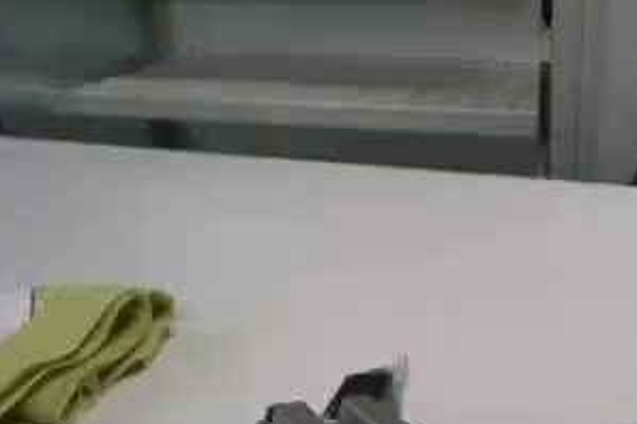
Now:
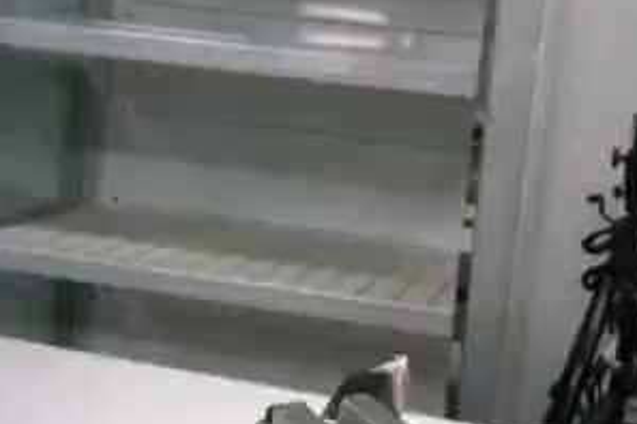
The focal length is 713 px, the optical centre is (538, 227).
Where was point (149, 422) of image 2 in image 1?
[302, 203]
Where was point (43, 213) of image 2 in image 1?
[131, 67]
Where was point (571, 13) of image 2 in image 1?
out of view
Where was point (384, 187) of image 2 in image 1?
[448, 8]
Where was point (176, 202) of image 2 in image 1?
[250, 45]
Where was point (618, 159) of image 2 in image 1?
out of view
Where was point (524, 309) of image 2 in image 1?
[595, 118]
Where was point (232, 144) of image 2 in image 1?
out of view
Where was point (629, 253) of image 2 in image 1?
out of view
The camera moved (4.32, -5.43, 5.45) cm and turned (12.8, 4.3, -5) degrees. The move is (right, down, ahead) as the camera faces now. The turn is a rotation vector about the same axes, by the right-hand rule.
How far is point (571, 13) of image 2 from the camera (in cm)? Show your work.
In image 1: out of view, so can't triangulate
Depth by eye ≈ 149.6 cm
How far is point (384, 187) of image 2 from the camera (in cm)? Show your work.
In image 1: (448, 8)
Lens distortion: small
Corrected for the turn = (448, 8) rotated by (-12.8, -4.3, 5) degrees = (410, 163)
Parallax in x = 410 - 384 = 26 px
Pixels from centre = 410 - 538 = -128 px
Depth = (focal length * move right - pixels from centre * move ahead) / parallax = (713 * 4.32 - (-128) * 5.45) / 26 = (3080.16 - (-697.6)) / 26 = 3777.76 / 26 = 145.3 cm
